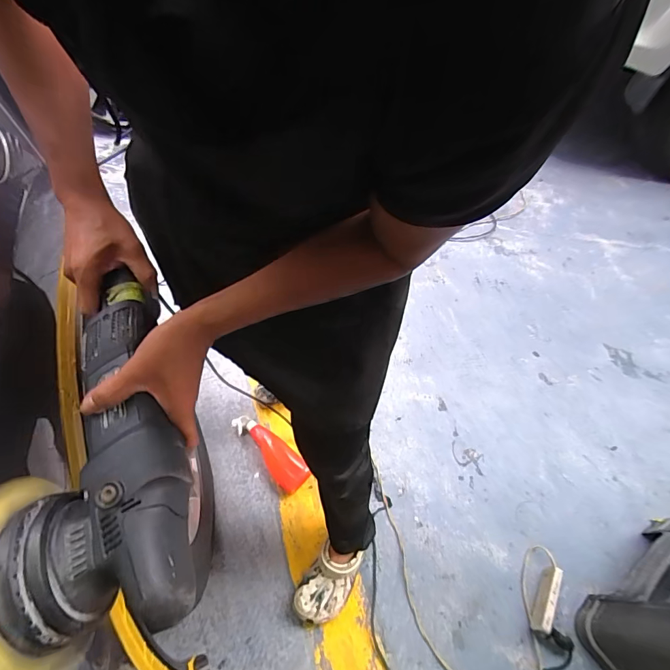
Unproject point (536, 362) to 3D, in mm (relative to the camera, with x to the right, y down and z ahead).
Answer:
(807, 110, 1560)

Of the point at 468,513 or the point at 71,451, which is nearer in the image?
the point at 71,451

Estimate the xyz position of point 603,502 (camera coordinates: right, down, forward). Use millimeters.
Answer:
(848, 530, 1232)

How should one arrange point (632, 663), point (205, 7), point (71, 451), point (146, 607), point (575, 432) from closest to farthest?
point (146, 607), point (205, 7), point (71, 451), point (632, 663), point (575, 432)

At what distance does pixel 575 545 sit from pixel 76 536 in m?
1.316

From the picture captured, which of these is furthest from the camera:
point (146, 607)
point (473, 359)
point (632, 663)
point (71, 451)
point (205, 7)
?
point (473, 359)

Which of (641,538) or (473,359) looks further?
(473,359)

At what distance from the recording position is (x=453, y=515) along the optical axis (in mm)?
1187

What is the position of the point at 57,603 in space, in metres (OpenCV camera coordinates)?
(-0.198, 0.191, 0.278)

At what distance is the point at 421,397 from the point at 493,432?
0.885ft

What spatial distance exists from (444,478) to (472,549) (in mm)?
211

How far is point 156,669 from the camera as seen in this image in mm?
499

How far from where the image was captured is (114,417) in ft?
1.132

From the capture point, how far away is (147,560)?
291 millimetres

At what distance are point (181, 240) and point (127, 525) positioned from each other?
34.0cm

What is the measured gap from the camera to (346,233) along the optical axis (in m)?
0.406

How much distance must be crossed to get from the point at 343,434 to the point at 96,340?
15.74 inches

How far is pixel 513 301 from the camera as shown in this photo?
5.606 feet

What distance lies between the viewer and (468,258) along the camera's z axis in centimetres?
187.6

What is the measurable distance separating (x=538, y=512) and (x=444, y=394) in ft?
1.513

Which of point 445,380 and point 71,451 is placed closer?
point 71,451

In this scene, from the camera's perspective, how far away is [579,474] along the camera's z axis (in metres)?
1.271

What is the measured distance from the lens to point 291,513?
1.189m
